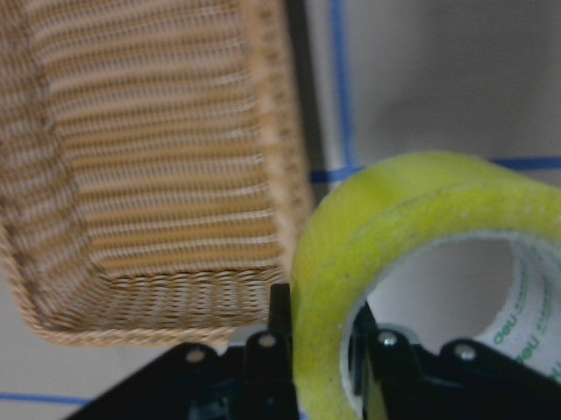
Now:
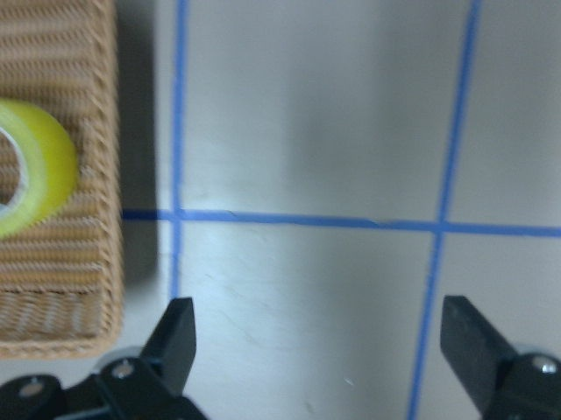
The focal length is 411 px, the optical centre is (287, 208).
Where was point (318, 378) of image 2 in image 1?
hidden
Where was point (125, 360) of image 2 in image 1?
on the gripper
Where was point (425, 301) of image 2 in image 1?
out of view
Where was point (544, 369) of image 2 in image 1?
on the gripper
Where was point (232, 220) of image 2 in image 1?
hidden
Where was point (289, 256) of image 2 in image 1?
hidden
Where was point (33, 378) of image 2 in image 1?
on the gripper
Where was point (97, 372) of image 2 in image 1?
on the gripper
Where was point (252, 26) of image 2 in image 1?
out of view
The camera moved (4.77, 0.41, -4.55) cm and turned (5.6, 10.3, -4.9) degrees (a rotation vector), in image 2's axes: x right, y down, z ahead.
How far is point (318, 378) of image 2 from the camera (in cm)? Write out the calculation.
Same point in image 1: hidden, so can't triangulate
Depth: about 39.7 cm
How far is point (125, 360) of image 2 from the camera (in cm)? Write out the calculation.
Same point in image 1: it moves with the camera, so can't triangulate
Depth: about 10.4 cm
